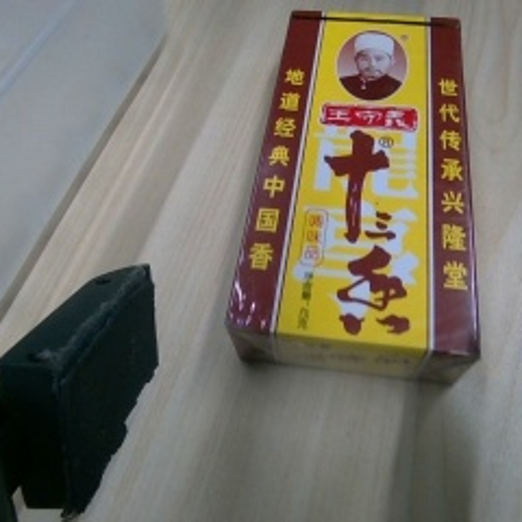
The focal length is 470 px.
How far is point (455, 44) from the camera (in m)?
0.155
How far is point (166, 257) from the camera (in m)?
0.147
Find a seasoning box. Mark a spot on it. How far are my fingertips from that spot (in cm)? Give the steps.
Where the fingertips would meet: pixel (340, 292), depth ~ 11.4 cm
Seasoning box: pixel (353, 299), depth ~ 11.3 cm
Forward = object depth - fingertip depth = 11.3 - 11.4 = -0.1 cm
Right of the fingertips ~ 0.3 cm
Down from the fingertips ~ 0.2 cm
Total distance = sqrt(forward**2 + right**2 + down**2) = sqrt((-0.1)**2 + 0.3**2 + 0.2**2) = 0.4 cm
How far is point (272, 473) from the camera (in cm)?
11.8
